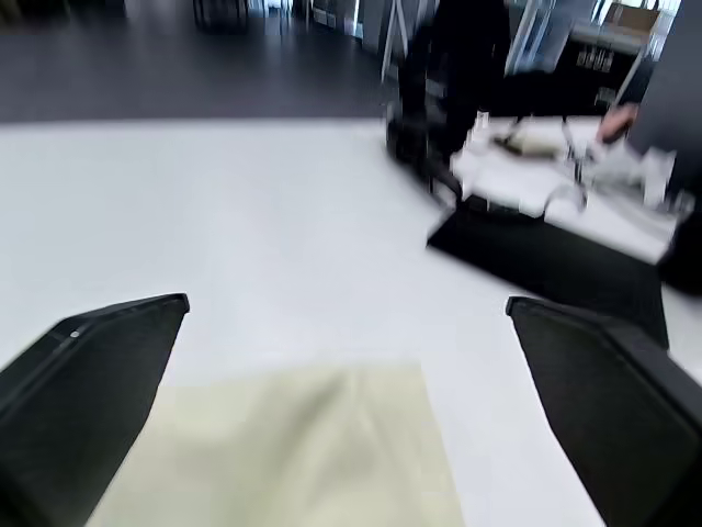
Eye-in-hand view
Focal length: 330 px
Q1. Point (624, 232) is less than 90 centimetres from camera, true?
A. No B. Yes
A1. B.

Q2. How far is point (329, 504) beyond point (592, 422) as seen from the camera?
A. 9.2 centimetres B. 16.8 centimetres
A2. A.

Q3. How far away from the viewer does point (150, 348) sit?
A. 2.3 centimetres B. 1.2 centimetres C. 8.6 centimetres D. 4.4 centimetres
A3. C.

